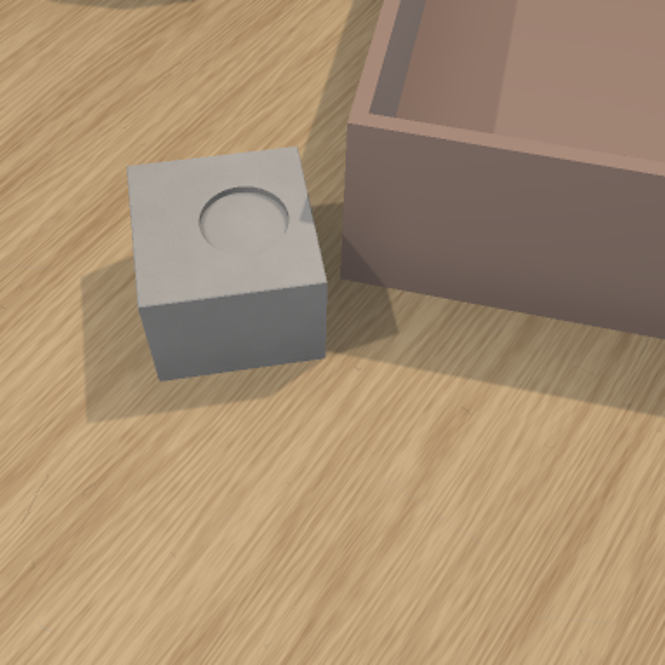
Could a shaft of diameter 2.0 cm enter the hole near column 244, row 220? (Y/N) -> Y
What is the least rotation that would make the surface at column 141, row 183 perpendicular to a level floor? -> 90°
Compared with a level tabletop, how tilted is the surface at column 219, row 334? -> 90°
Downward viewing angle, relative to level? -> 56°
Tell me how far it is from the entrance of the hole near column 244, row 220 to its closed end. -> 0.4 cm
